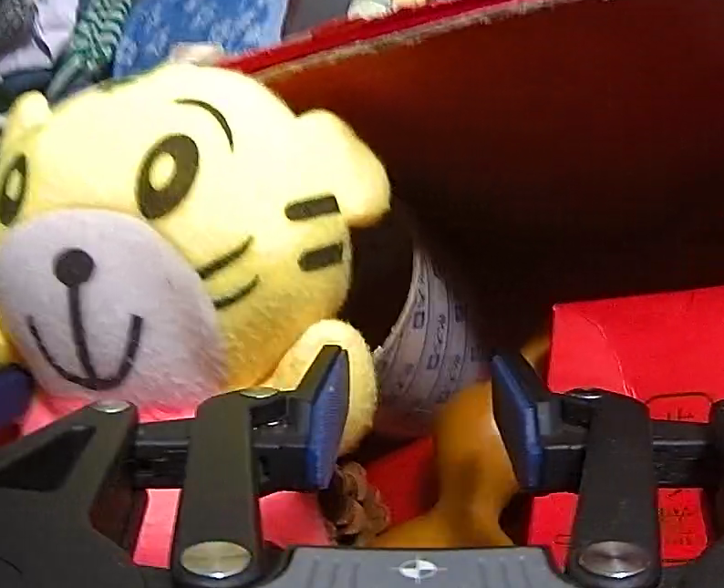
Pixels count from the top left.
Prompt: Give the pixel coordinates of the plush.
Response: (144, 242)

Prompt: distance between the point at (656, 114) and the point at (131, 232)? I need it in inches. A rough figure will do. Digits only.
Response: 5

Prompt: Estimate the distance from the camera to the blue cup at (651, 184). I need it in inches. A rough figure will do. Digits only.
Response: no blue cup in view

